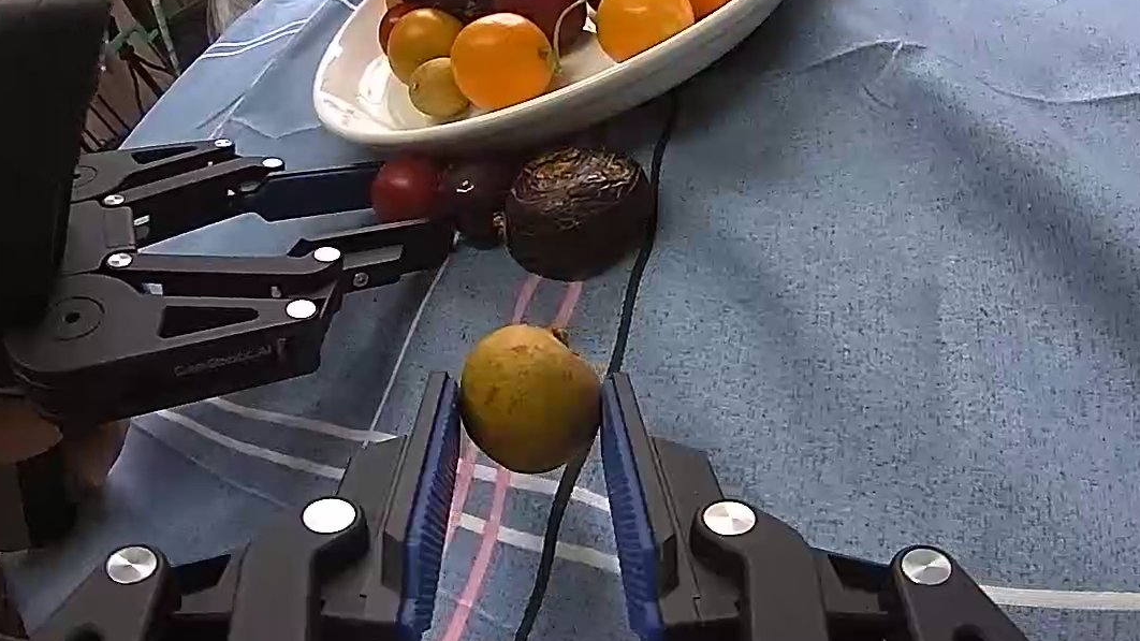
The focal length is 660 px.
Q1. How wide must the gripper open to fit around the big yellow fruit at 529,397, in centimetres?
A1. 2.8 centimetres

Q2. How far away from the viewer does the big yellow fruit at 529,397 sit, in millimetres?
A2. 117 millimetres

